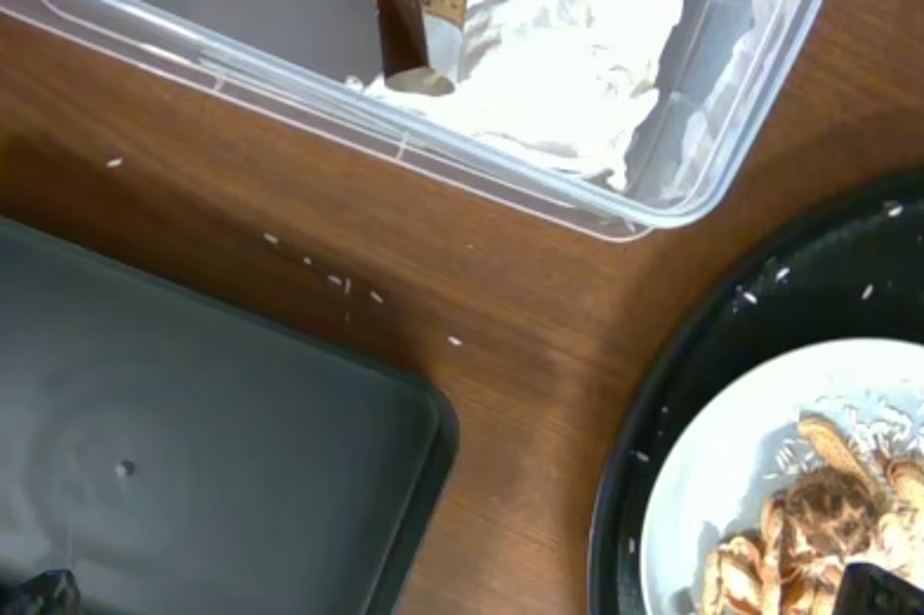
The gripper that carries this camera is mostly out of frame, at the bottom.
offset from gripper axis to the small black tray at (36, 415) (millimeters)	196 left, 112 down
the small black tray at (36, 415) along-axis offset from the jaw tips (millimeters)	225
